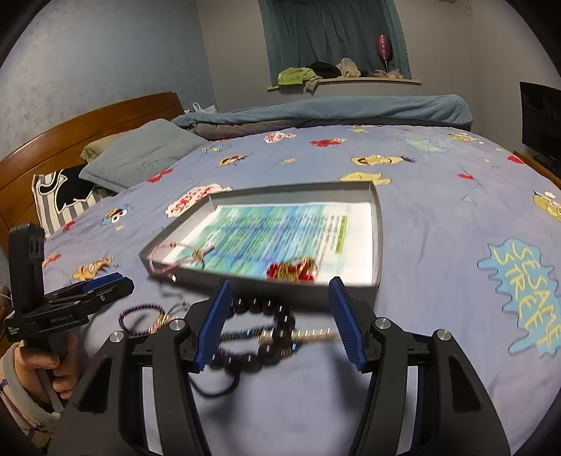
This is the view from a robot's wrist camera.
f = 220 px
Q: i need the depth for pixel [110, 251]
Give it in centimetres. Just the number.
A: 35.4
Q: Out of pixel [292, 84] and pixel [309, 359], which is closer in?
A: pixel [309, 359]
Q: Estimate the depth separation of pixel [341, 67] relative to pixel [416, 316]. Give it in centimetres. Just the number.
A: 166.7
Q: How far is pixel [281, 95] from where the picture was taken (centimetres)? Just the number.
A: 199.7
